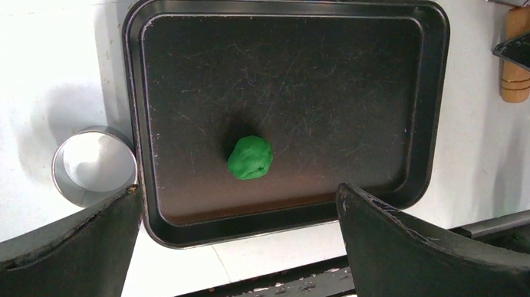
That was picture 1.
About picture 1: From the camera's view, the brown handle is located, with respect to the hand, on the right.
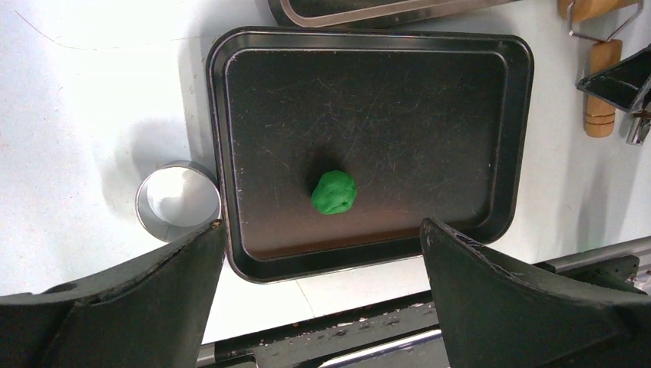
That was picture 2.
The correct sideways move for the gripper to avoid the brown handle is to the left.
